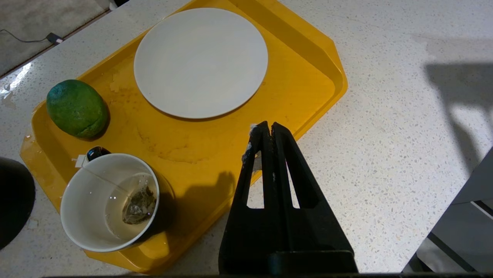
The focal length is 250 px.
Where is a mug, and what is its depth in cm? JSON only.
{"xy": [109, 200], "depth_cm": 27.2}
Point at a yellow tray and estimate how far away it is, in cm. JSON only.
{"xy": [307, 58], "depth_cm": 40.6}
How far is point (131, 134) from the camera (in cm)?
36.0
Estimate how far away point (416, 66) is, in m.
0.41
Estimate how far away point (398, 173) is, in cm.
33.9
